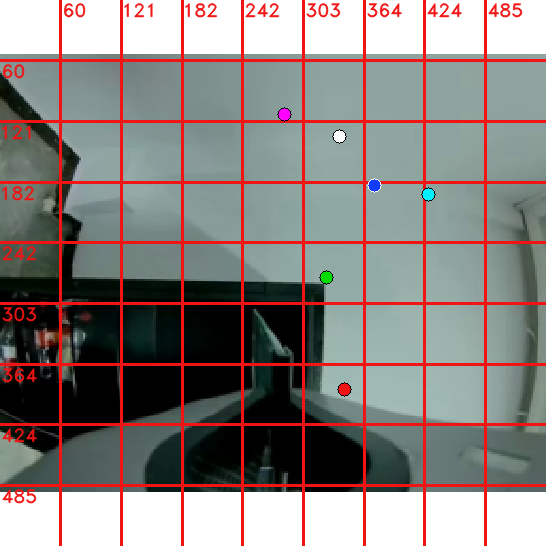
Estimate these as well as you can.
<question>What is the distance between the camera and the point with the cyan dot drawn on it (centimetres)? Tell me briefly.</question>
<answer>Maybe 90.9 centimetres.</answer>
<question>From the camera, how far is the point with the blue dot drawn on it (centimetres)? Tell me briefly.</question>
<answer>The depth is 87.9 centimetres.</answer>
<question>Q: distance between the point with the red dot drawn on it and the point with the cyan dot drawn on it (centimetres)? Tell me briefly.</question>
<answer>The distance is about 101.3 centimetres.</answer>
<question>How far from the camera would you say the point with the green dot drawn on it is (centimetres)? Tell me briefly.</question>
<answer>Depth: 81.4 centimetres.</answer>
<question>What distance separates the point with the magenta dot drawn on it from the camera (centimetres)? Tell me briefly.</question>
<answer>Its depth is about 71.6 centimetres.</answer>
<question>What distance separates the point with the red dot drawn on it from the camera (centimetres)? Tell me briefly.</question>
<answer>Somewhere near 74.3 centimetres.</answer>
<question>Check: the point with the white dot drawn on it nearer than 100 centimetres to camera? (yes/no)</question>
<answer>Yes</answer>
